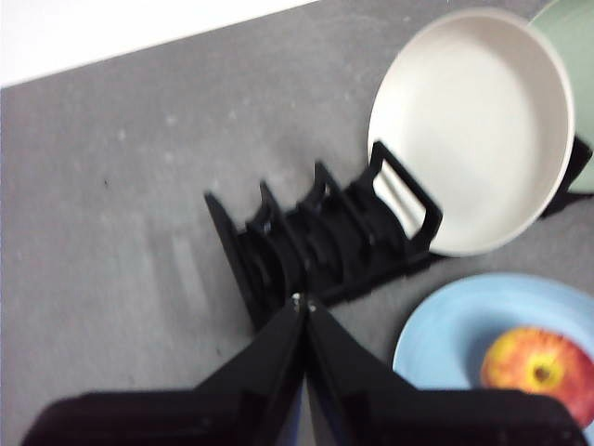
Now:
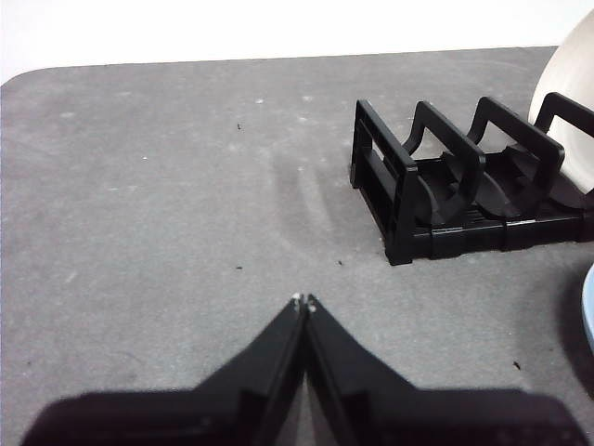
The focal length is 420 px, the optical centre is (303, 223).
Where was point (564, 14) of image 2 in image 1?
out of view
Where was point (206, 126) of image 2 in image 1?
[72, 191]
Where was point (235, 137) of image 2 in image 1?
[104, 200]
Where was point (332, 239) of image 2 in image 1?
[209, 323]
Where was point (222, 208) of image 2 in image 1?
[106, 310]
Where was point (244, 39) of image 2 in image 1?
[89, 41]
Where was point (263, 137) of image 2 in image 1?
[132, 195]
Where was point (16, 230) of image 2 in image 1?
out of view
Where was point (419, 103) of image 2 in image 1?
[261, 178]
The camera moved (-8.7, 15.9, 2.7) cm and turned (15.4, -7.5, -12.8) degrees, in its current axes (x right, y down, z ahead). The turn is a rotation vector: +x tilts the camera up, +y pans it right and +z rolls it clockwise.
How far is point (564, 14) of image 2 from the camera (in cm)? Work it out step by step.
In image 1: out of view, so can't triangulate
Depth: about 75.5 cm
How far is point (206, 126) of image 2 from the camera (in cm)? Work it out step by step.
In image 1: (72, 191)
Lens distortion: small
Without the rotation = (72, 191) rotated by (-15.4, 7.5, 12.8) degrees = (139, 261)
Disparity in y = 261 - 126 = 135 px
Pixels from centre = 261 - 223 = 38 px
Depth = (focal length * move down - pixels from centre * move ahead) / disparity = (420 * 15.9 - 38 * 2.7) / 135 = (6678 - 102.6) / 135 = 6575.4 / 135 = 48.7 cm
